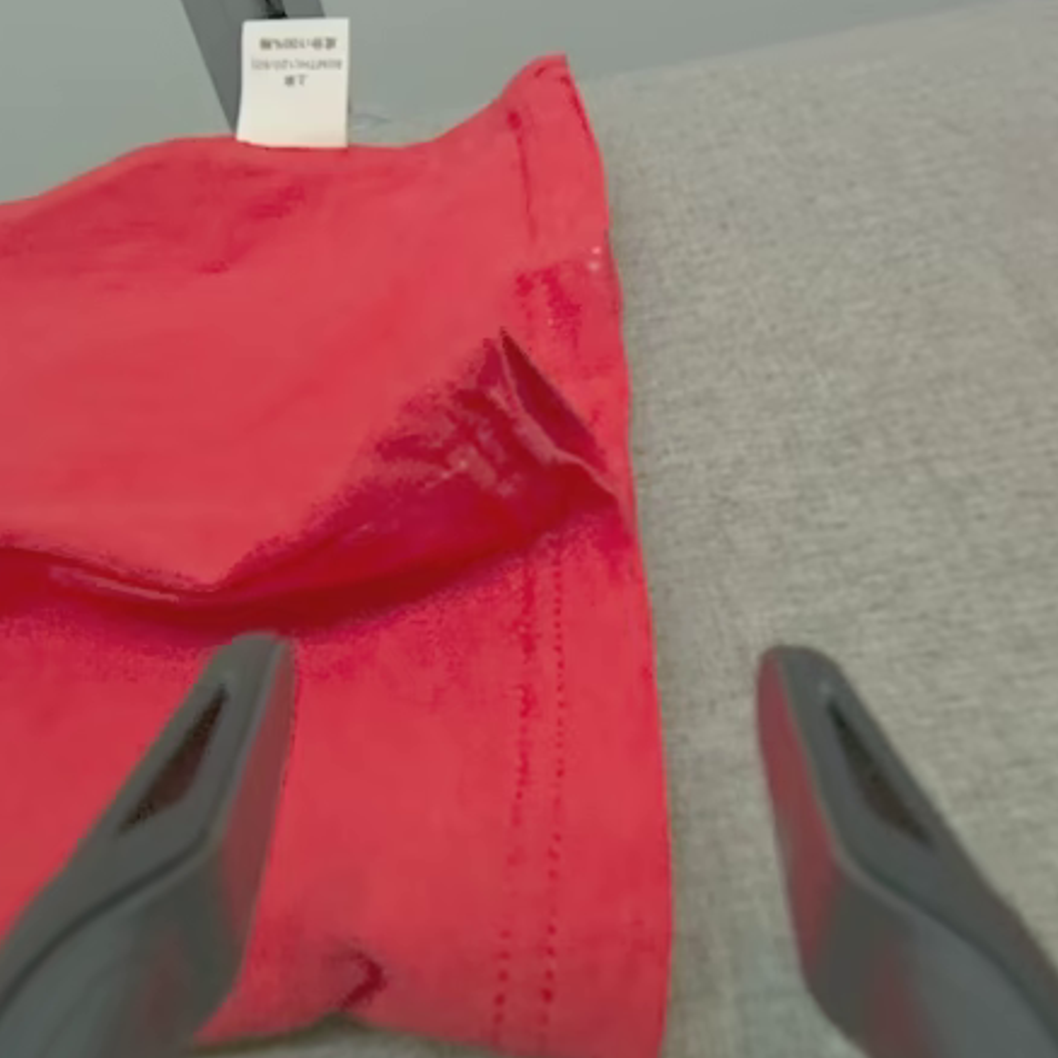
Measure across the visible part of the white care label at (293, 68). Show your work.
Physical span ≈ 3.1 cm
Edges: (293, 20), (293, 146)
Span in pixels = 146 − 20 = 126 px
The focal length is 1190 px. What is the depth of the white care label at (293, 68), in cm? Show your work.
Distance from the camera = focal length × physical span / span in pixels = 1190 × 3.1 / 126 = 29.3 cm
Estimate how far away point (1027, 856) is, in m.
0.137
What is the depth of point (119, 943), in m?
0.076
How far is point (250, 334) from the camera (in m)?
0.236
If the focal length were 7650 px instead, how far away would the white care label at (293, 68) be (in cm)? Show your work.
Distance from the camera = focal length × physical span / span in pixels = 7650 × 3.1 / 126 = 188.2 cm
